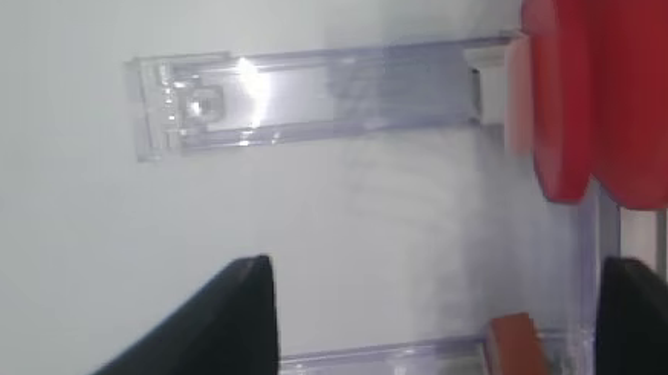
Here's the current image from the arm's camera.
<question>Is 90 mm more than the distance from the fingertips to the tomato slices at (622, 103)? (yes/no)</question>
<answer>No</answer>
